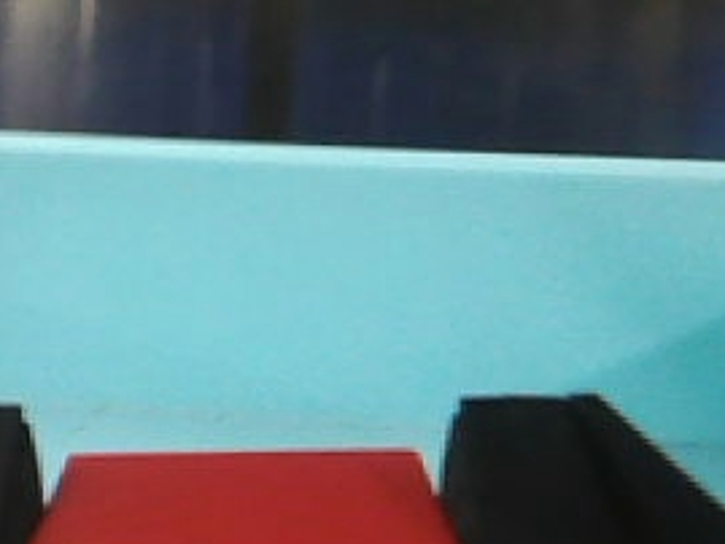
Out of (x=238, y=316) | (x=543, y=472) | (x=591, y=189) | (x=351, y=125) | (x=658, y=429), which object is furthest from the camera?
(x=351, y=125)

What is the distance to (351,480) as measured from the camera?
115 millimetres

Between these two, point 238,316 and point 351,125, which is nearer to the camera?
point 238,316

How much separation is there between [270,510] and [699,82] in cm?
34.4

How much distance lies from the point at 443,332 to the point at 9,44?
194 mm

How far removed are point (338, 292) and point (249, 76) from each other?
13.4 cm

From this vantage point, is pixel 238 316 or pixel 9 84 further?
pixel 9 84

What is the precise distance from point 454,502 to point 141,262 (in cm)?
20.6

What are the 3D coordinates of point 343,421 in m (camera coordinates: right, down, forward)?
(-0.005, 0.039, 0.353)

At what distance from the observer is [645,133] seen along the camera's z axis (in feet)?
1.357

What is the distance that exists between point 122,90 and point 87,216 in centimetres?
13.6

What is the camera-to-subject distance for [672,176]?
0.278m

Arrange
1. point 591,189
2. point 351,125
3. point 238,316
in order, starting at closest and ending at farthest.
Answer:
point 591,189 → point 238,316 → point 351,125

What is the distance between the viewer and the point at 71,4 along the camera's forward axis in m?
0.438

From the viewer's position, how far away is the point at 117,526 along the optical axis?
0.105 metres

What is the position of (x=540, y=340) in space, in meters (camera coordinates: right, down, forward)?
(0.042, 0.016, 0.323)

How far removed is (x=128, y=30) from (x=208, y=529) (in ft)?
1.138

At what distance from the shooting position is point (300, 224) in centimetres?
29.2

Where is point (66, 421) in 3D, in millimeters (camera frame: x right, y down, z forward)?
(-77, 39, 349)

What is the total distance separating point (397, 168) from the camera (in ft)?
0.907

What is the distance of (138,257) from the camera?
11.86 inches

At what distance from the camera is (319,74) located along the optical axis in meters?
0.423

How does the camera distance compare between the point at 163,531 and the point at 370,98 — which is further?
the point at 370,98
